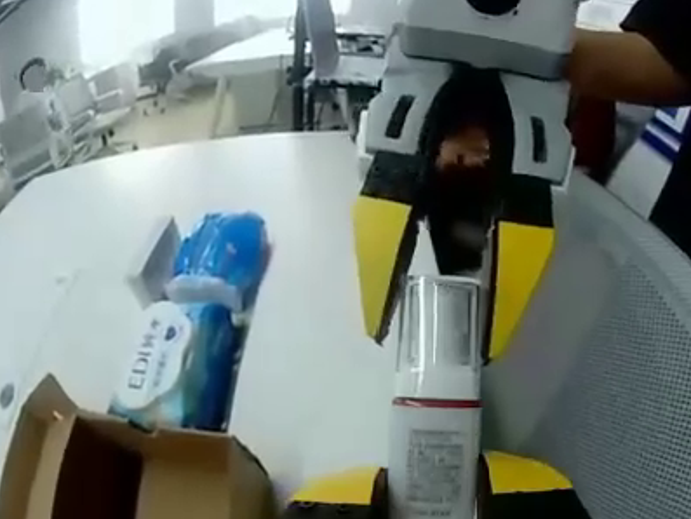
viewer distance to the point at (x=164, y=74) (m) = 3.76
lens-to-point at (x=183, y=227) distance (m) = 0.56
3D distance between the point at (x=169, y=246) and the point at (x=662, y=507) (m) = 0.57
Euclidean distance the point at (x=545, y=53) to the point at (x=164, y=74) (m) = 4.90
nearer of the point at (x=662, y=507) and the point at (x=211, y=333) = point at (x=662, y=507)
